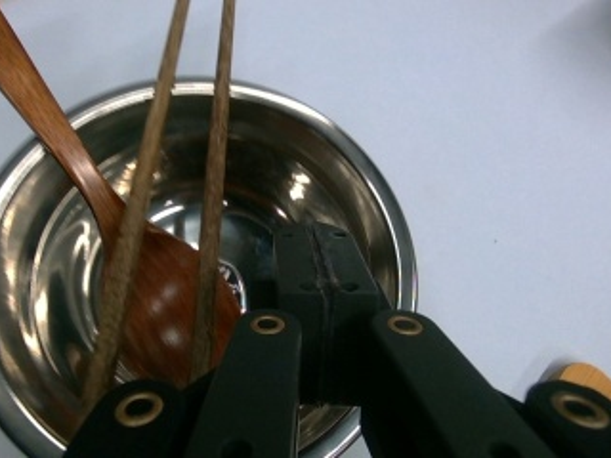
[request] How far does the camera sit from the surface at (505, 373)?
[1] 39.3 centimetres [2] 18.6 centimetres
[reply] 2
[request] How far back from the lens is the surface at (125, 94)?
[1] 14.1 centimetres [2] 47.8 centimetres [3] 25.9 centimetres
[reply] 1
[request] Depth of the surface at (159, 126) from the viewer?
[1] 13.2 centimetres [2] 27.1 centimetres [3] 6.4 centimetres
[reply] 1
[request] Next, the distance between the surface at (493, 75) and the surface at (413, 273).
[1] 18.3 centimetres [2] 11.4 centimetres [3] 7.1 centimetres
[reply] 1
[request] Given the surface at (493, 75) and the surface at (377, 329), return the one farther from the camera.
[1] the surface at (493, 75) [2] the surface at (377, 329)
[reply] 1
[request] delta depth the surface at (268, 39) vs the surface at (413, 273)?
[1] 9.7 centimetres [2] 32.6 centimetres [3] 5.3 centimetres [4] 17.8 centimetres
[reply] 1
[request] The surface at (125, 94) from the surface at (268, 39), distance?
[1] 23.4 centimetres [2] 12.0 centimetres
[reply] 2
